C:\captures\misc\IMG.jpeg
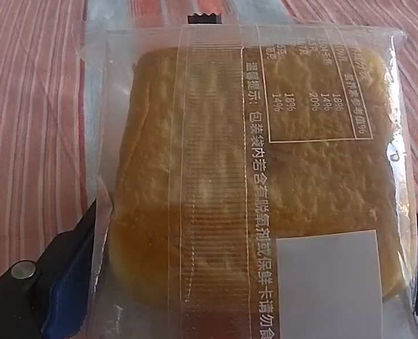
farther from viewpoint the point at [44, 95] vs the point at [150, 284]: point at [44, 95]
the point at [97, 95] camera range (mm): 155
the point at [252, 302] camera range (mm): 74
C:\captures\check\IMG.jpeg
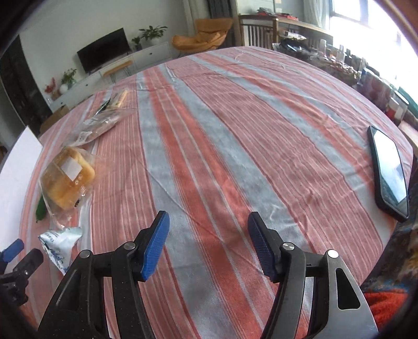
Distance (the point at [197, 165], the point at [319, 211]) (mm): 132
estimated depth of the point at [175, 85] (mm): 311
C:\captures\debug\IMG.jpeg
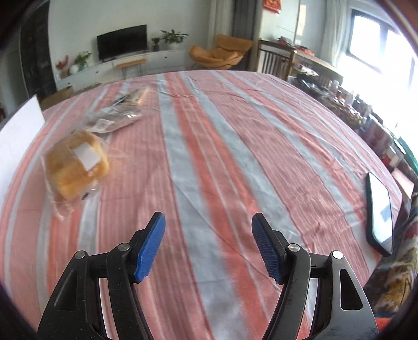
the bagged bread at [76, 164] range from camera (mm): 121
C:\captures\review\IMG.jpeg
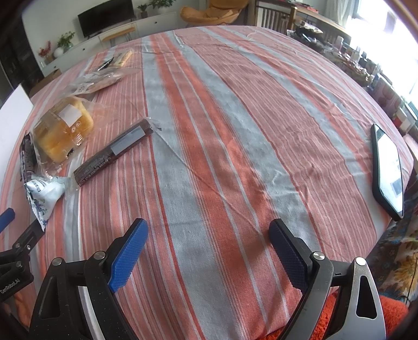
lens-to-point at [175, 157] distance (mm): 147
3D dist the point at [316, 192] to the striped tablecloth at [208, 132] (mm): 118
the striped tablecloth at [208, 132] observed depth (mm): 162
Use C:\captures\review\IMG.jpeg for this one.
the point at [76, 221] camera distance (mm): 114
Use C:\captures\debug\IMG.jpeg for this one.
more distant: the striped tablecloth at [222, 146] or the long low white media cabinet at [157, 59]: long low white media cabinet
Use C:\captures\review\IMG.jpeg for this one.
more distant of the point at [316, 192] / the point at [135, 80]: point at [135, 80]
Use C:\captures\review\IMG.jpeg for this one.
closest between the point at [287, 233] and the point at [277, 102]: point at [287, 233]
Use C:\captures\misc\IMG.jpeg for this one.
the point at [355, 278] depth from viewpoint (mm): 73
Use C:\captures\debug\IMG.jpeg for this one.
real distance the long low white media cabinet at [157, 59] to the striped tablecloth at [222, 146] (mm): 2702
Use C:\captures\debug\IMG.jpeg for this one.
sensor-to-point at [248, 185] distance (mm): 174
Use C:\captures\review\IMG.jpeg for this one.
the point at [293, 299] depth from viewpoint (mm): 84
